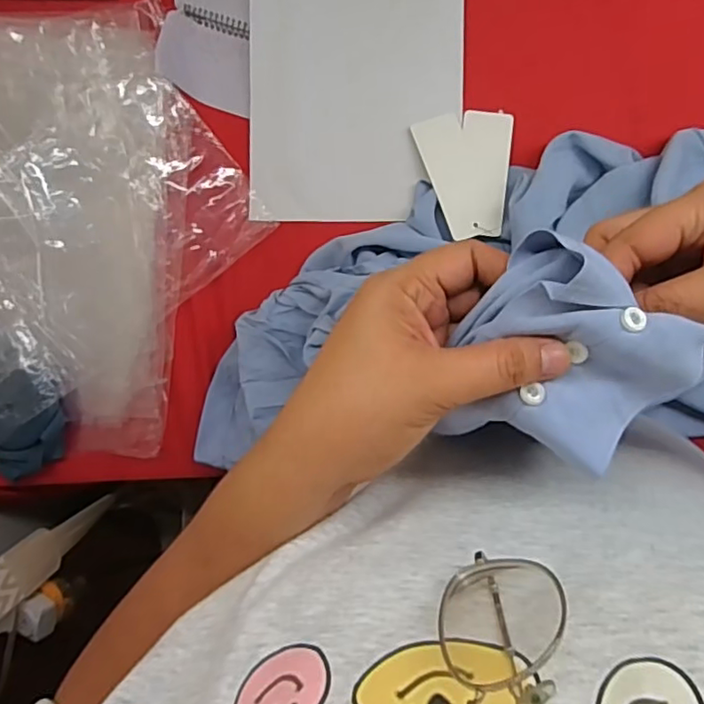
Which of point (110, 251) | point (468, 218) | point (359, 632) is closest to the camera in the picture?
point (359, 632)

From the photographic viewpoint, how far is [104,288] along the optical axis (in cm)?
58.4

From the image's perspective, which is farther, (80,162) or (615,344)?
(80,162)

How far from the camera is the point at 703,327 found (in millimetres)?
249

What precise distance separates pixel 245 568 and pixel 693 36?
1.882ft

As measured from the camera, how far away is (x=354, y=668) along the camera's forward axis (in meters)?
0.22

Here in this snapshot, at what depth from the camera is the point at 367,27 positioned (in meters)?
0.53

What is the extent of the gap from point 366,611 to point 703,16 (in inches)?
22.39

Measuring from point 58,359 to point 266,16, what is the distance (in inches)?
15.52

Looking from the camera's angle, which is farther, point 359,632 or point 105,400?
point 105,400

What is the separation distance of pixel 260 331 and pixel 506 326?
0.31 metres

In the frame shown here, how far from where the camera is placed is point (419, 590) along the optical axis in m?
0.24

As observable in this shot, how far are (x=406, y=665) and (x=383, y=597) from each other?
2.9 centimetres

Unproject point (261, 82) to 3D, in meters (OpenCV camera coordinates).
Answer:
(-0.088, -0.263, 0.540)

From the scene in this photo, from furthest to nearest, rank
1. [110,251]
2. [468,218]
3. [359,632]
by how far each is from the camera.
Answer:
[110,251] > [468,218] > [359,632]

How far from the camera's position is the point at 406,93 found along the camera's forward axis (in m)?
0.54

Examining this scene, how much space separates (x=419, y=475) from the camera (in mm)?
328

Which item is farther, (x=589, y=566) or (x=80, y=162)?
(x=80, y=162)

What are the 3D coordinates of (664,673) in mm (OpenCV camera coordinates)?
(97, 98, 198)

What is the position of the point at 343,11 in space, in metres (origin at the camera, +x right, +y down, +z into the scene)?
(-0.009, -0.329, 0.529)

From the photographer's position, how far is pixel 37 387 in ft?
1.92

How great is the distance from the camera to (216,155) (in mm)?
551

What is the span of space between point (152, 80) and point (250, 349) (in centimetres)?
27.9
